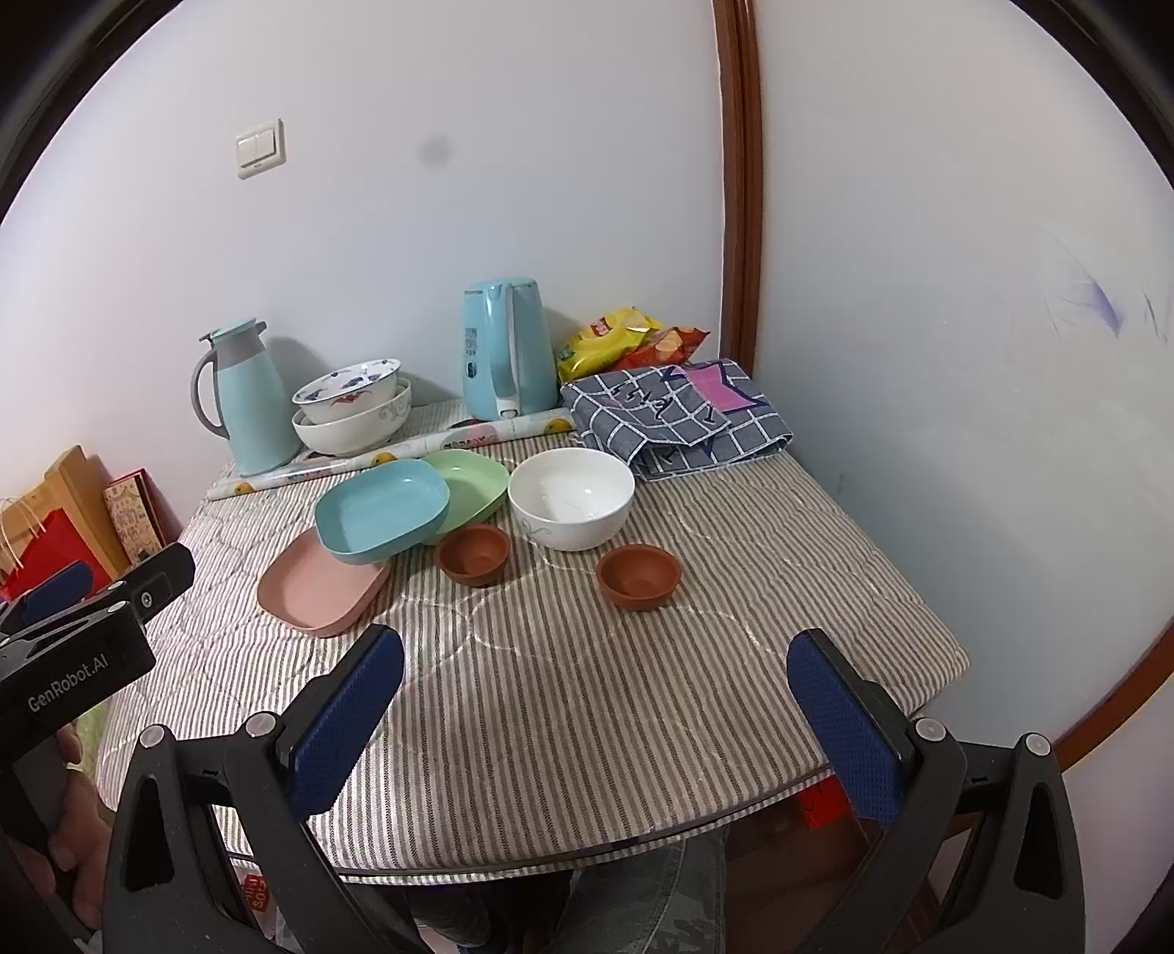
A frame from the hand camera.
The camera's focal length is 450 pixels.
How wide should I open the fingers to get around the white bowl at 569,494? In centimetres, please. Answer: About 11.7 cm.
Which is further into the scene, the small brown saucer at 637,574 or the green plate at 475,478? Answer: The green plate.
Which object lies further away from the lens, the blue plate at 389,508 or the blue thermos jug at 511,379? Answer: The blue thermos jug.
How far away does the white bowl at 569,494 sit from the point where this was shot? In centimetres, please. Answer: About 47.9 cm.
